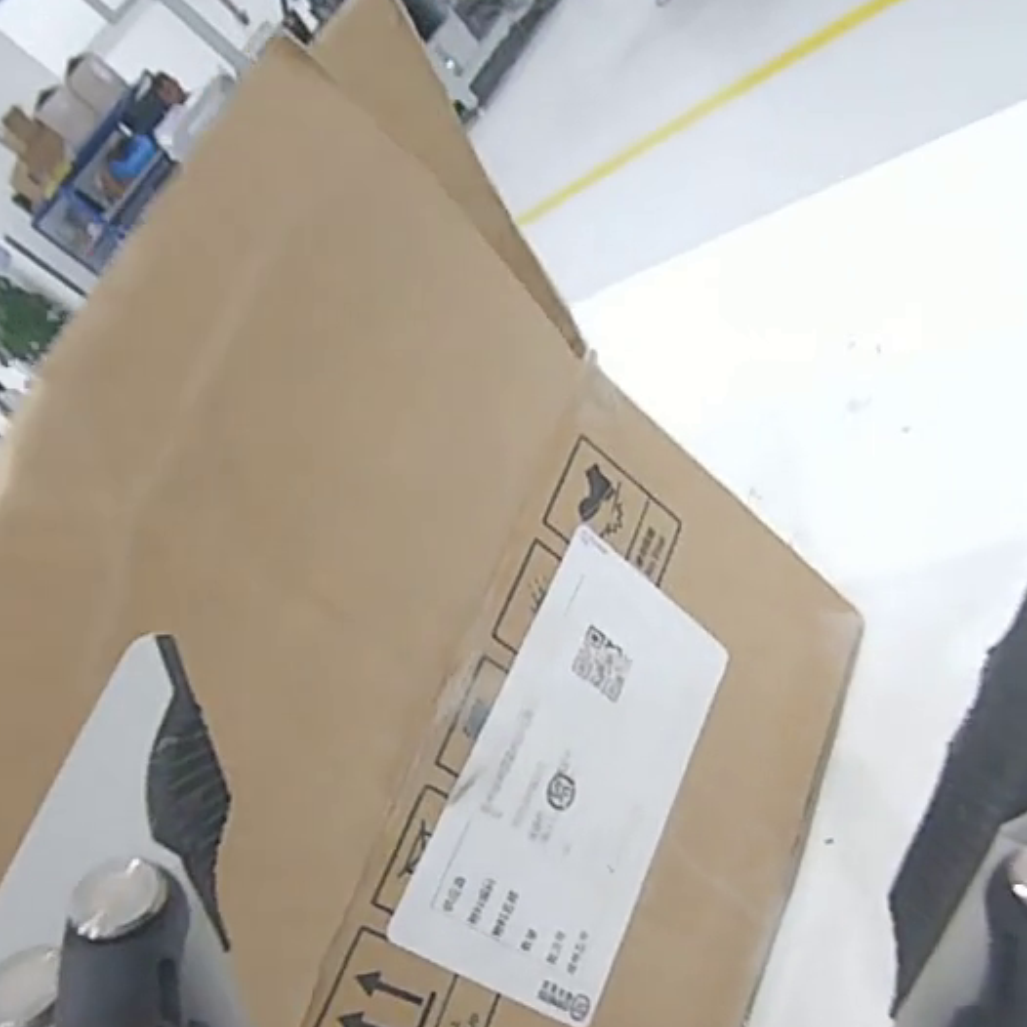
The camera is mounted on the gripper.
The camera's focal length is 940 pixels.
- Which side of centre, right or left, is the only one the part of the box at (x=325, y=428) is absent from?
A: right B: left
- A
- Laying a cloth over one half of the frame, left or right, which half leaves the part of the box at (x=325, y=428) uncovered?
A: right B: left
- A
